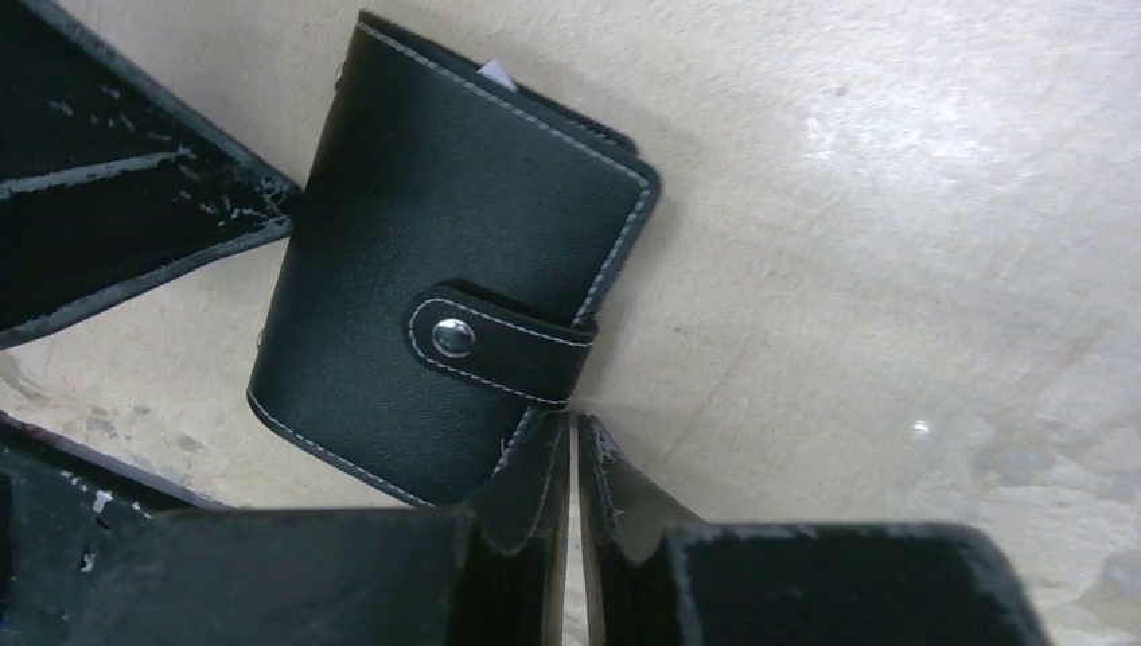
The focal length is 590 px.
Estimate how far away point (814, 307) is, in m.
0.136
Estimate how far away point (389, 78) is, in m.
0.124
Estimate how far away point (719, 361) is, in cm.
14.5
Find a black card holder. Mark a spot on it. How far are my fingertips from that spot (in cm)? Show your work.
Where the fingertips would meet: at (573, 434), depth: about 14.8 cm
Black card holder: at (481, 195), depth: about 12.6 cm
Forward = object depth - fingertip depth = 12.6 - 14.8 = -2.2 cm
Right of the fingertips: about -2.0 cm
Down from the fingertips: about -5.5 cm
Distance = sqrt(forward^2 + right^2 + down^2) = sqrt((-2.2)^2 + (-2.0)^2 + (-5.5)^2) = 6.3 cm
